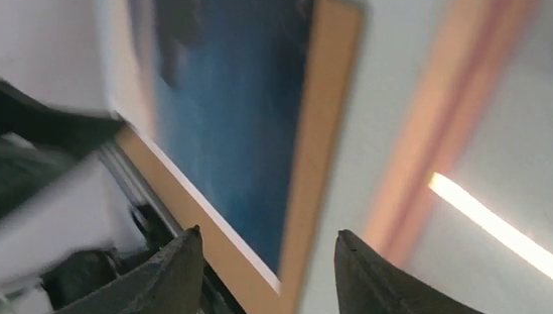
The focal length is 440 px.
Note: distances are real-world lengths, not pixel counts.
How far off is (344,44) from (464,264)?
4.85 inches

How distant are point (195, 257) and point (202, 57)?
0.857 feet

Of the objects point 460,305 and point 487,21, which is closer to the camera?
point 460,305

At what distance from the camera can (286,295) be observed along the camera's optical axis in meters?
0.35

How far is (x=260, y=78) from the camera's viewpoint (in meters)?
0.30

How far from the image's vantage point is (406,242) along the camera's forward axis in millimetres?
228

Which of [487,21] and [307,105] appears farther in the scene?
[307,105]

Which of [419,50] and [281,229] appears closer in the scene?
[419,50]

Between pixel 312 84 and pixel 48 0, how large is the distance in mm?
515

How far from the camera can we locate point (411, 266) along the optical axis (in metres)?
0.23

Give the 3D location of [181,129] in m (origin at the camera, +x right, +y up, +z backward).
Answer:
(-0.095, 0.027, -0.436)

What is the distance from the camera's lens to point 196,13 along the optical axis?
35.2 cm

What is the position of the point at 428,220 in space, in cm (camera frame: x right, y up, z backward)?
(7.5, -3.1, -21.3)

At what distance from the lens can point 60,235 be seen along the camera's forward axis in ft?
2.64

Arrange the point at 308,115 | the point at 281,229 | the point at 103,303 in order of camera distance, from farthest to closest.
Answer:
the point at 281,229, the point at 308,115, the point at 103,303

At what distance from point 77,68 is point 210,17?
42.8 centimetres

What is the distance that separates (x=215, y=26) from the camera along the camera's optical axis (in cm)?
33.2

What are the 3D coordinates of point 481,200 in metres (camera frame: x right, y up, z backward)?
(0.089, -0.019, -0.187)

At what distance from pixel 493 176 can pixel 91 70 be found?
0.65 meters

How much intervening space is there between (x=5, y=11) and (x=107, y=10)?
0.533 feet

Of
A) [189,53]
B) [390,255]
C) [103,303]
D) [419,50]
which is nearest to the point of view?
[103,303]

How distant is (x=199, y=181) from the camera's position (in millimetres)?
430

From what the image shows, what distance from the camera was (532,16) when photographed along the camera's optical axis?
0.15m
